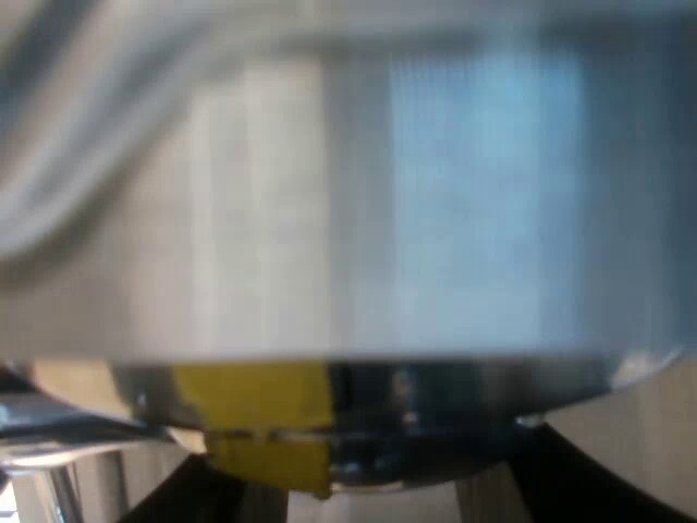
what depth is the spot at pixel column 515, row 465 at 79 millimetres.
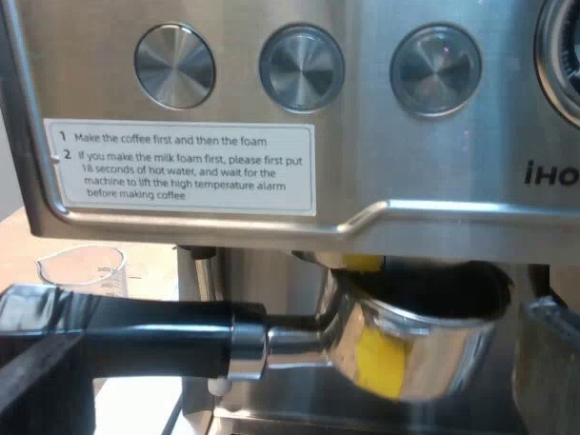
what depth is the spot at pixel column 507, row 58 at 131 millimetres.
